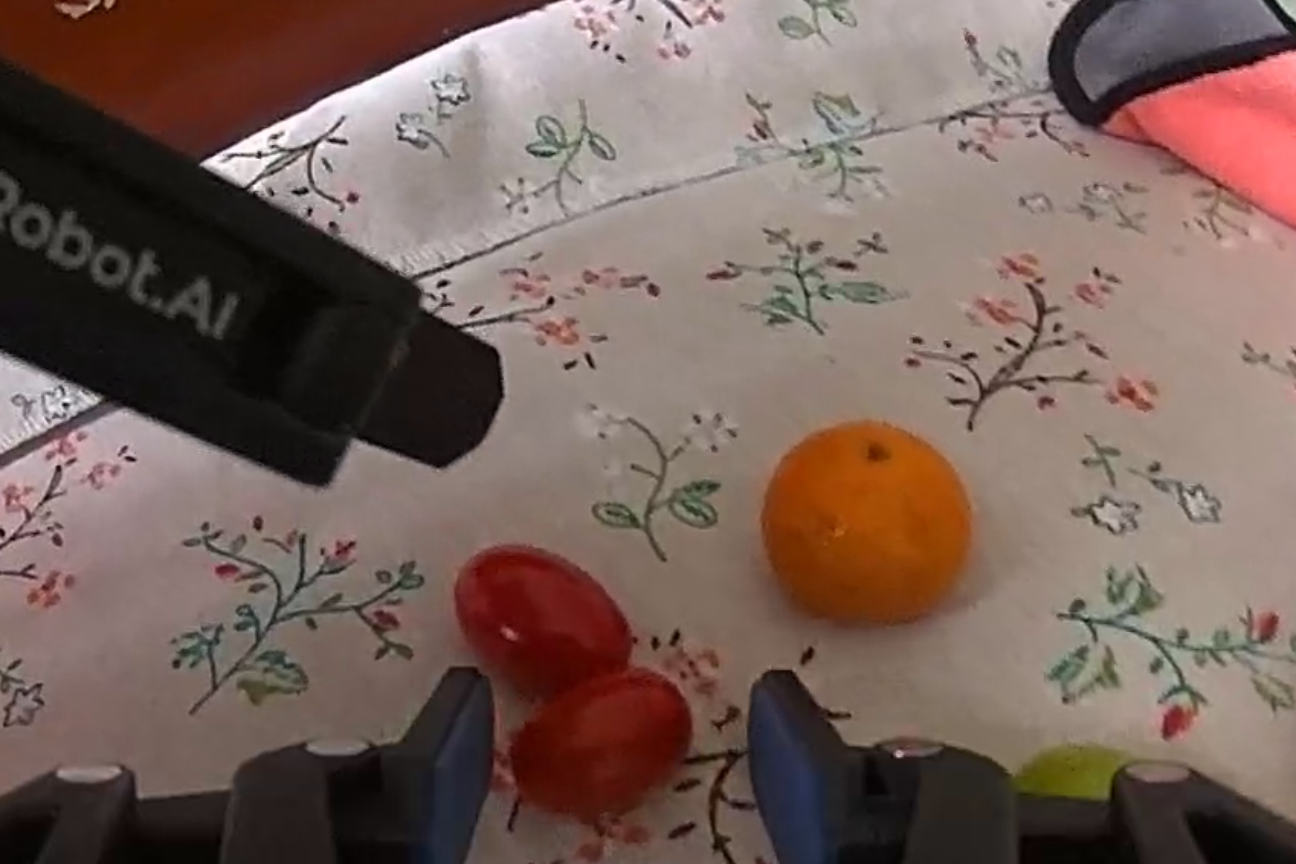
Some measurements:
- Where would you grab the orange at [867, 522], its left or right side, to pull it in toward the middle of the image?
- Left.
- To push the orange at [867, 522] out of the shot without it ever being centred, should the camera turn left or right?
- Left.
